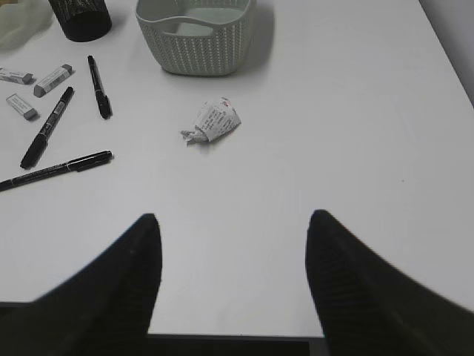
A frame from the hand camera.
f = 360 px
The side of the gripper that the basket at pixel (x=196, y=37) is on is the left.
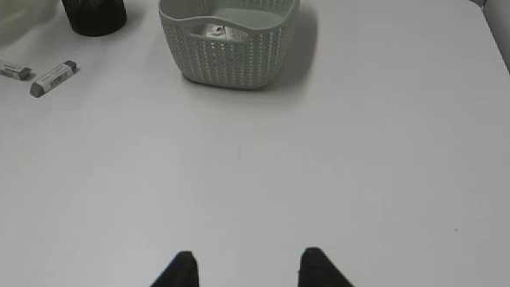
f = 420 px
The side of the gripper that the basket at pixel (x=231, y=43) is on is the left.
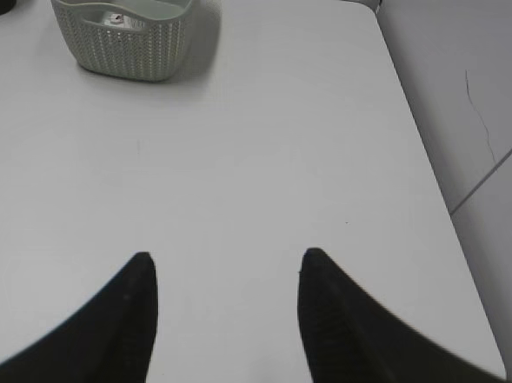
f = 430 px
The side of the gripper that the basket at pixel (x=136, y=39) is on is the left.
